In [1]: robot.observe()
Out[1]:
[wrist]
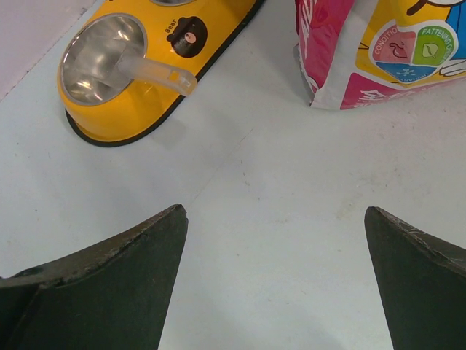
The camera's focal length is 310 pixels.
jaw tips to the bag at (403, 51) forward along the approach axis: 4.7 inches
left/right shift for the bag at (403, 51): right by 3.5 inches
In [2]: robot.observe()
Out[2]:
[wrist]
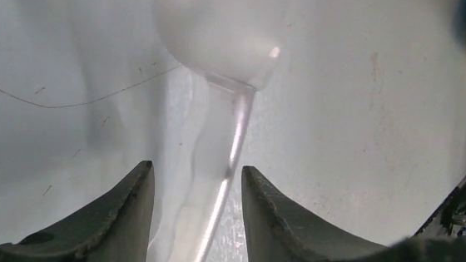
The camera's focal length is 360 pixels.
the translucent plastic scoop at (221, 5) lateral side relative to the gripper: right
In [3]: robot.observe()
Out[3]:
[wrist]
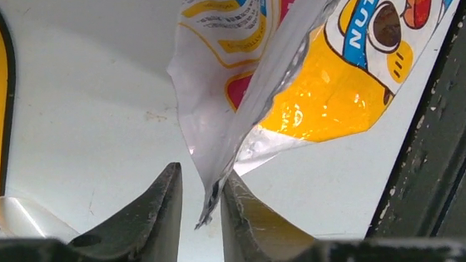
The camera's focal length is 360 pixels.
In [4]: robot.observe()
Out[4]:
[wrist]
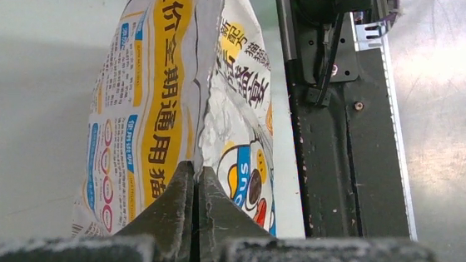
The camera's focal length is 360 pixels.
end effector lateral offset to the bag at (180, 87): left by 0.3 inches
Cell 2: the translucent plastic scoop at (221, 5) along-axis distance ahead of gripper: 3.0 inches
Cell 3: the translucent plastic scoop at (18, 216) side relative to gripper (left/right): left
